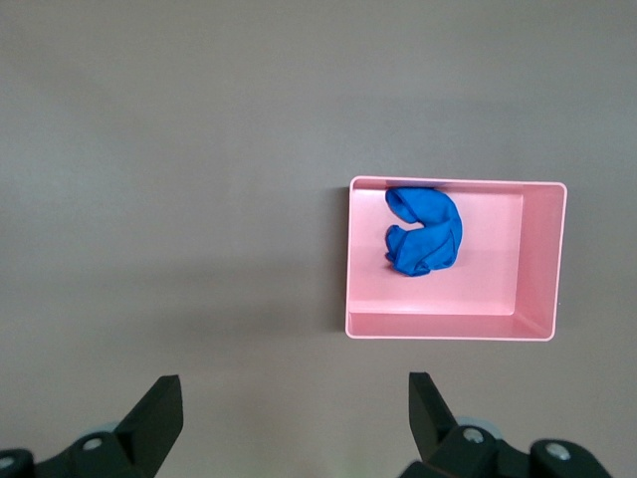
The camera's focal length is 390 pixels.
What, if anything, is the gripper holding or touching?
The gripper isn't holding or touching anything.
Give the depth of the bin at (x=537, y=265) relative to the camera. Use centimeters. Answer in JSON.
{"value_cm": 63.1}
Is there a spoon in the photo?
No, there is no spoon in the photo.
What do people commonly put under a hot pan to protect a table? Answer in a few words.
A trivet or heat-proof mat
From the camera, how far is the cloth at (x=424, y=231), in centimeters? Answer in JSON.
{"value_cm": 63.8}
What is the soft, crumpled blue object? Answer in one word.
Cloth
